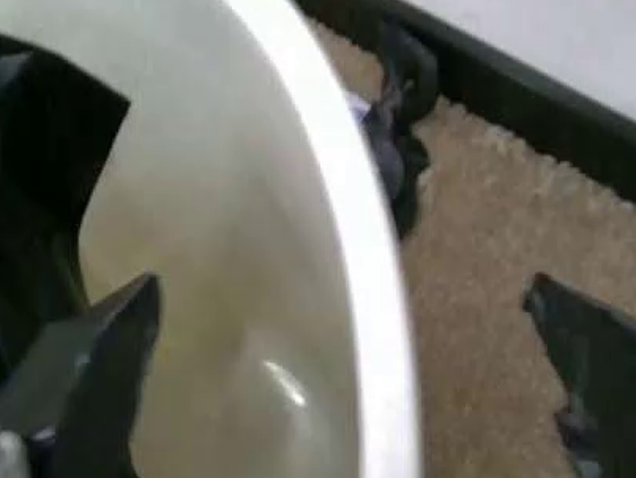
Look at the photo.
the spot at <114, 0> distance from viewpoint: 16.8 cm.
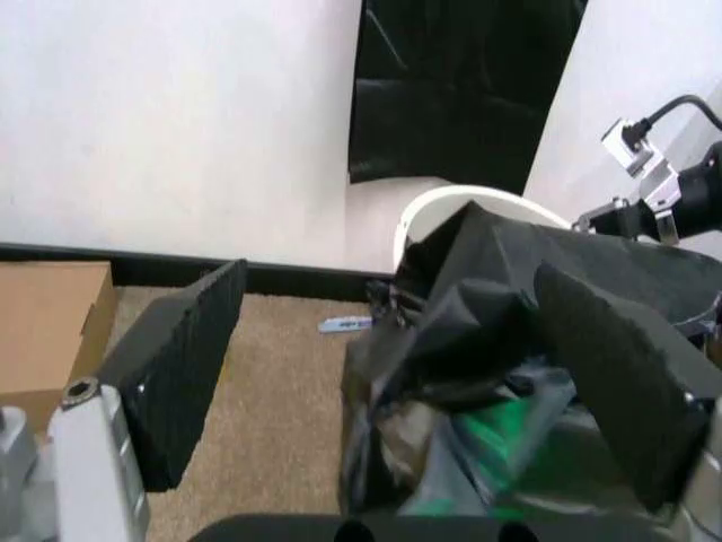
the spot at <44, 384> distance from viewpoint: 42.5 cm.
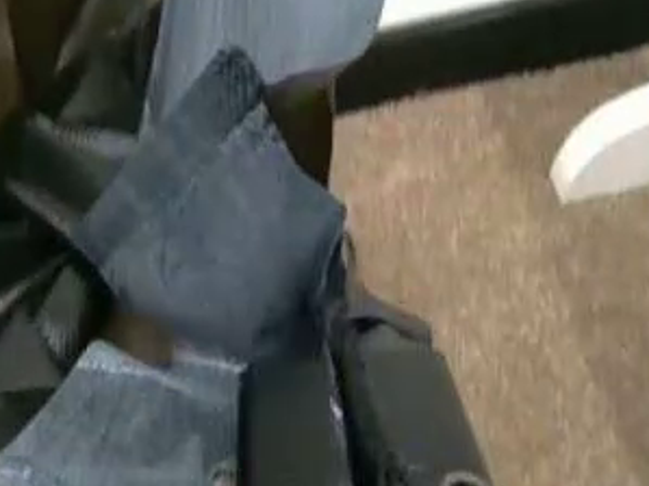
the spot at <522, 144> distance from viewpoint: 56.1 cm.
